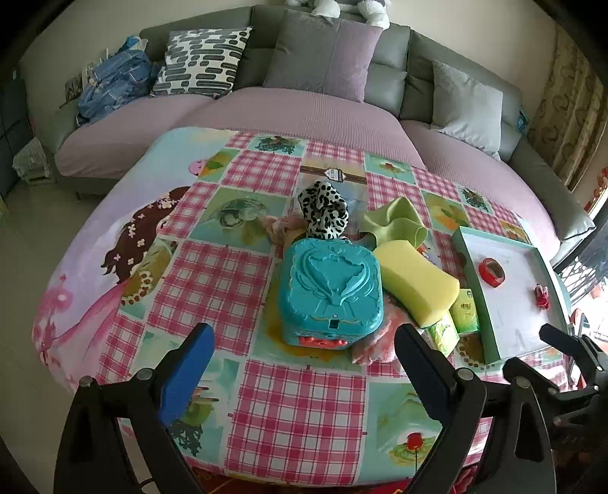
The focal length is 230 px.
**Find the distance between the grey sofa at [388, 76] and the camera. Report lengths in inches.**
~29.5 inches

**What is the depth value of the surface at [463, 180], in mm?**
~529 millimetres

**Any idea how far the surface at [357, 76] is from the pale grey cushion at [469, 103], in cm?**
~50.9 centimetres

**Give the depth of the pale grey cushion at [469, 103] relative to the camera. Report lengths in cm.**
~63.1 centimetres

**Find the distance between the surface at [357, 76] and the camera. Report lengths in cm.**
~67.5 centimetres

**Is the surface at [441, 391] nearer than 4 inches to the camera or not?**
yes

